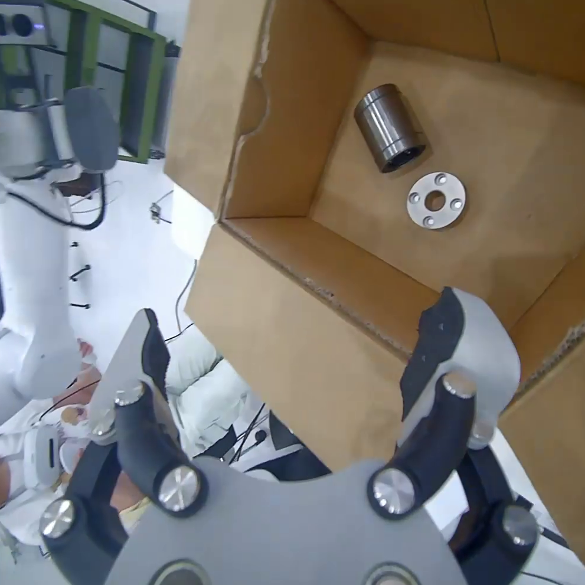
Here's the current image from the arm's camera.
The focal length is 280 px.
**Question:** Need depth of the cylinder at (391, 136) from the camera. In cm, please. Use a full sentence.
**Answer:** The cylinder at (391, 136) has a depth from the camera of 27.2cm.

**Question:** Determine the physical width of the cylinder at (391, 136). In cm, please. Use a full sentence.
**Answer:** To fit around the cylinder at (391, 136), the fingers should spread 5.1cm.

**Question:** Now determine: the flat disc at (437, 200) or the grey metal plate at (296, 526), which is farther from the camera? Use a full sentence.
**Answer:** Between the flat disc at (437, 200) and the grey metal plate at (296, 526), the greater distance from the camera belongs to the flat disc.

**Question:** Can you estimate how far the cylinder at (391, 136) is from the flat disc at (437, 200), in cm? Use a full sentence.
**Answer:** From the flat disc at (437, 200) to the cylinder at (391, 136) it is 8.3cm.

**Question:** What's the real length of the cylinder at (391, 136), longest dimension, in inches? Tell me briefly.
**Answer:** Tip to tip, the cylinder at (391, 136) measures about 3.3in.

